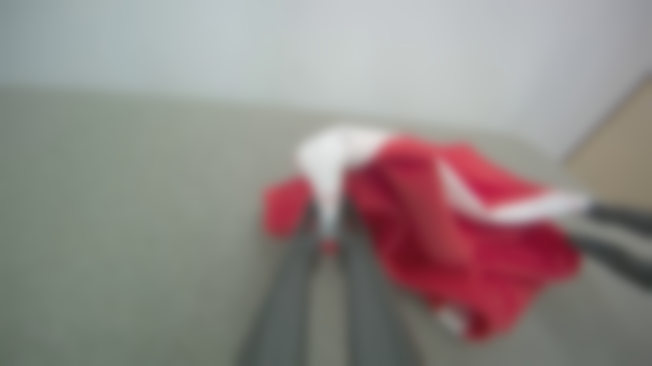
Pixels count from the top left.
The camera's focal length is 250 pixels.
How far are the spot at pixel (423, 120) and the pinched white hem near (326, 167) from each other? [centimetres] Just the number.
63.6

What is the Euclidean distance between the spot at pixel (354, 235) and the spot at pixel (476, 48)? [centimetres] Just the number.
65.5

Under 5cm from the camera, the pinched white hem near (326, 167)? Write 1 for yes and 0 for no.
0

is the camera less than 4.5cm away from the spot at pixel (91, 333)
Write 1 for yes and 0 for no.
0

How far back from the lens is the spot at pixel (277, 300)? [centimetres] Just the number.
5.9

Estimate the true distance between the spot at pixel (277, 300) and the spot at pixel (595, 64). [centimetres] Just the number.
111.4

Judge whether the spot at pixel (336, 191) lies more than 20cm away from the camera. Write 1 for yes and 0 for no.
0

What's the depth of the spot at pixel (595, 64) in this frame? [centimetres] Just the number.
69.8

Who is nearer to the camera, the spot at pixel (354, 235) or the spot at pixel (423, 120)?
spot at pixel (354, 235)

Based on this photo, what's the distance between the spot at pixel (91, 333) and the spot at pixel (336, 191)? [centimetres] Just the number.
12.7

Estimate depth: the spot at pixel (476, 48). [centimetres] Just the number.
55.0

